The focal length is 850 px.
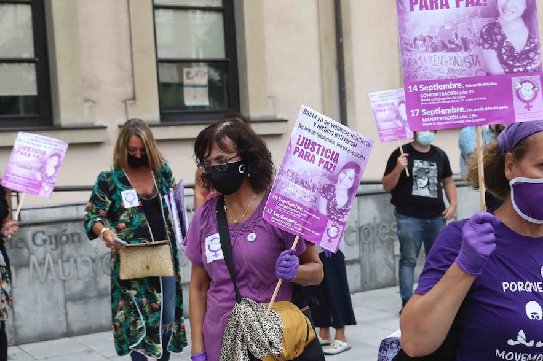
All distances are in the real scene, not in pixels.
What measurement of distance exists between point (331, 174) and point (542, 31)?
9.85 metres

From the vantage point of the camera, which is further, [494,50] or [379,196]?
[379,196]

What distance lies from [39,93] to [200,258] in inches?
239

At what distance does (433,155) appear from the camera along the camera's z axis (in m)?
7.84

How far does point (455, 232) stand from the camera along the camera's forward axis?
7.58 ft

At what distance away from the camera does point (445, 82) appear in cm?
310

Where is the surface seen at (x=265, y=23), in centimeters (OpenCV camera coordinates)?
(-6, -186, 1009)

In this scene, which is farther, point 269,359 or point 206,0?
point 206,0

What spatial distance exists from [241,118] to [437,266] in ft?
6.13

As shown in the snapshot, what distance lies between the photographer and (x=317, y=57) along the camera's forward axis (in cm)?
1041

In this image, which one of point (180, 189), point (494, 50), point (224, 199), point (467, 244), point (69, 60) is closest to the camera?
point (467, 244)

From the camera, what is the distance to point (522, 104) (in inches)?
119

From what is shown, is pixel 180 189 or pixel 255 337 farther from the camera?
pixel 180 189

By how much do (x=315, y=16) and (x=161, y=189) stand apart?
5153 mm

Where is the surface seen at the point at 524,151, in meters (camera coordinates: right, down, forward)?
(0.73, -0.08, 2.41)

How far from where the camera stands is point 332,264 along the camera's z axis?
683 centimetres

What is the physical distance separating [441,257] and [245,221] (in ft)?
4.47

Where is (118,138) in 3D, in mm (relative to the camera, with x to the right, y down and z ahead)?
(-1012, -279, 5709)

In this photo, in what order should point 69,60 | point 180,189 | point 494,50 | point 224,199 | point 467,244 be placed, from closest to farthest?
point 467,244 → point 494,50 → point 224,199 → point 180,189 → point 69,60

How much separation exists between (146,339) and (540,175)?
3.94 metres

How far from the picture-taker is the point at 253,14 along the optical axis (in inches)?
391

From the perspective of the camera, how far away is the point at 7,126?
29.2 ft

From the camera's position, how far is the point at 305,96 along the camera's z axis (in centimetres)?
1032
